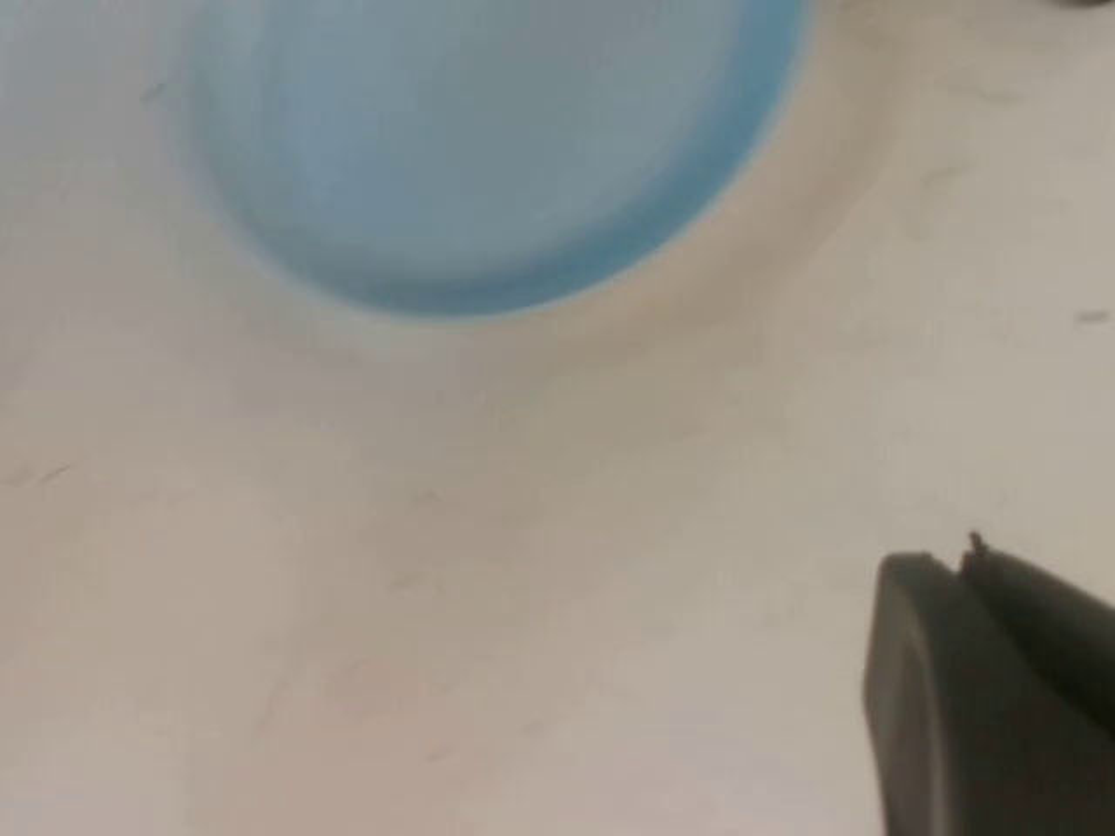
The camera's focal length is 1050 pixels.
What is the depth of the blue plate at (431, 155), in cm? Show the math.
Physical size ≈ 17.8 cm
Opposite edges: (204, 156), (746, 156)
Apparent size = 746 − 204 = 542 px
Distance = focal length × physical size / apparent size = 1050 × 17.8 / 542 = 34.5 cm
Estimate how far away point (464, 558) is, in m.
0.31
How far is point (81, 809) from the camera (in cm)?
30.5
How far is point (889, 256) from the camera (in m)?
0.31
